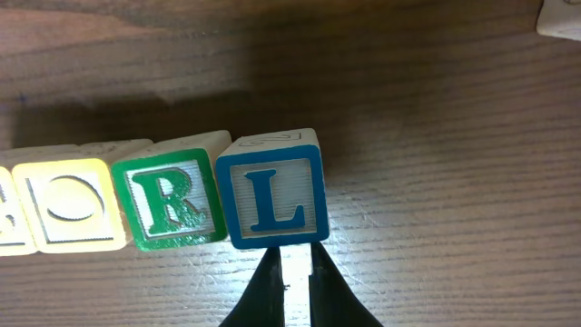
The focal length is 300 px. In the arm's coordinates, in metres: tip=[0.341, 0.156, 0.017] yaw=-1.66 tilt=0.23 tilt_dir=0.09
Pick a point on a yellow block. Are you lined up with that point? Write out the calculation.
Yellow block: at (16, 242)
Going straight down, the gripper lands at: (290, 234)
Error right in the picture ≈ -0.085 m
Error up in the picture ≈ 0.009 m, after correcting for the viewing angle (in raw pixels, the point is below the landing spot)
Picture right, in the arm's axes = (cos(yaw), sin(yaw)) = (cos(-1.66), sin(-1.66)) = (-0.089, -0.996)
Picture up, in the arm's axes = (-sin(yaw), cos(yaw)) = (0.996, -0.089)
Move = error right × picture right + error up × picture up = -0.085 × (-0.089, -0.996) + 0.009 × (0.996, -0.089) = (0.017, 0.084) m
New position = tip + move = (0.341, 0.156) + (0.017, 0.084) = (0.358, 0.240) m
Distance to move = √(0.017² + 0.084²) = 0.086 m
Lined up (within 0.02 m)? 0.086 ≥ 0.02, so no
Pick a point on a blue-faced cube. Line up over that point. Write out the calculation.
Blue-faced cube: at (269, 166)
Going straight down, the gripper lands at: (290, 234)
Error right in the picture ≈ -0.005 m
Error up in the picture ≈ 0.036 m
Picture right, in the arm's axes = (cos(yaw), sin(yaw)) = (cos(-1.66), sin(-1.66)) = (-0.089, -0.996)
Picture up, in the arm's axes = (-sin(yaw), cos(yaw)) = (0.996, -0.089)
Move = error right × picture right + error up × picture up = -0.005 × (-0.089, -0.996) + 0.036 × (0.996, -0.089) = (0.036, 0.002) m
New position = tip + move = (0.341, 0.156) + (0.036, 0.002) = (0.377, 0.158) m
Distance to move = √(0.036² + 0.002²) = 0.036 m
Lined up already (within 0.02 m)? 0.036 ≥ 0.02, so no
